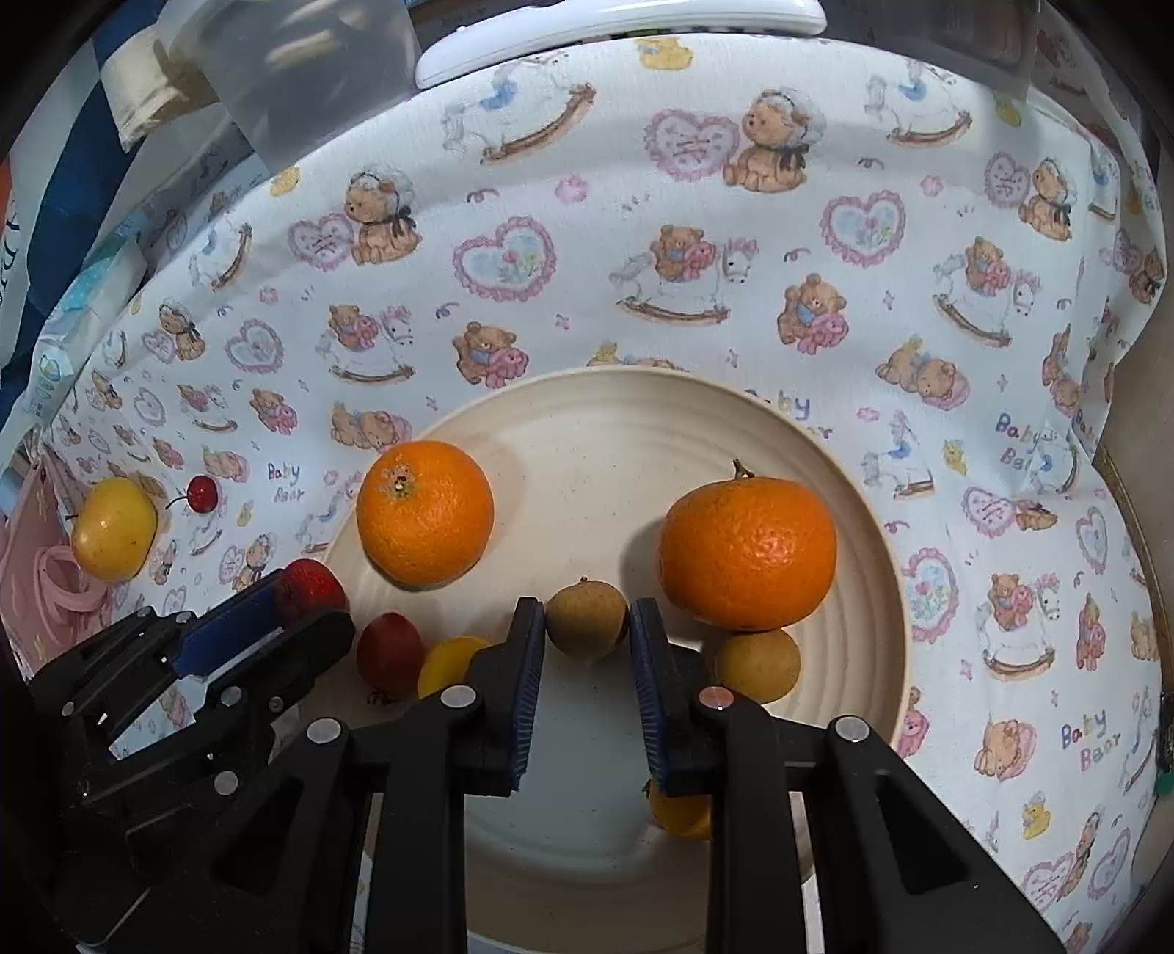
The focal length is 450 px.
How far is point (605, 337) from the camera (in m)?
0.17
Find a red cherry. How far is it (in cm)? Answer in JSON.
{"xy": [201, 494], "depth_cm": 22.1}
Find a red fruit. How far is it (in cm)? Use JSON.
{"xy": [388, 652], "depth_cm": 12.9}
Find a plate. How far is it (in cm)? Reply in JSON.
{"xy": [646, 386], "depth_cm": 16.6}
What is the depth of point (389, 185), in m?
0.11
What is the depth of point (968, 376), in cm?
14.0
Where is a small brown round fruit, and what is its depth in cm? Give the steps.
Location: (587, 616)
Edge pixels: (587, 577), (587, 660)
Size in the image = 660 − 577 = 83 px
Real size ≈ 2.4 cm
Depth = focal length × real size ÷ size in the image = 450 × 2.4 ÷ 83 = 13.0 cm
